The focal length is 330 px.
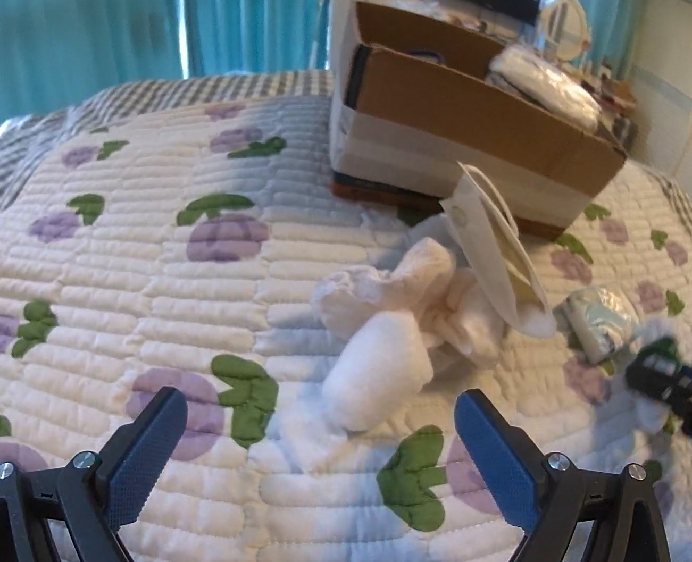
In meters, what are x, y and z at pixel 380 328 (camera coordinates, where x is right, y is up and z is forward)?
(0.014, -0.019, 0.131)

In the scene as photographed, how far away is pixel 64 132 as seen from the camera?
0.27m

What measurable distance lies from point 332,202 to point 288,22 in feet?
6.60

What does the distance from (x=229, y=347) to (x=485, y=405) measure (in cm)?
11.5

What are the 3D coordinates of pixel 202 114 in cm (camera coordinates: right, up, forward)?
(-14.4, 17.5, 28.6)

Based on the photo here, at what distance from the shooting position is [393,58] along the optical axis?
5.42 inches

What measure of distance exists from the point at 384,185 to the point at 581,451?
0.21m

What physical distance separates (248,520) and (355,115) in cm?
20.1

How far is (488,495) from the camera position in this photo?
0.361 ft

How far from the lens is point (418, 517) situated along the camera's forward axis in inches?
4.04

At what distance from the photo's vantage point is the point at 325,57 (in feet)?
5.57

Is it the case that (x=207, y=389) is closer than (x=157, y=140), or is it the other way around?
(x=207, y=389)

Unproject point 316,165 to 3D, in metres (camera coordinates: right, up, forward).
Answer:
(-0.021, 0.087, 0.237)

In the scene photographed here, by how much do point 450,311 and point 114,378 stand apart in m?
0.16

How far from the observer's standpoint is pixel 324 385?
13.1 cm

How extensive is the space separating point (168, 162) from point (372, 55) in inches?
7.21

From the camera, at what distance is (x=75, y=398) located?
0.344ft

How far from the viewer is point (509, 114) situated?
0.509ft

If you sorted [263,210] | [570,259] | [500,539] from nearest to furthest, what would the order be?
[500,539]
[263,210]
[570,259]

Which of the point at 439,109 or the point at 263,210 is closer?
the point at 439,109

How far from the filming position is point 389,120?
16.9 centimetres

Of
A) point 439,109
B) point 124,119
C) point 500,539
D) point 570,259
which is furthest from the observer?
point 124,119

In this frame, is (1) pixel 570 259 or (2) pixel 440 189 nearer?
(2) pixel 440 189
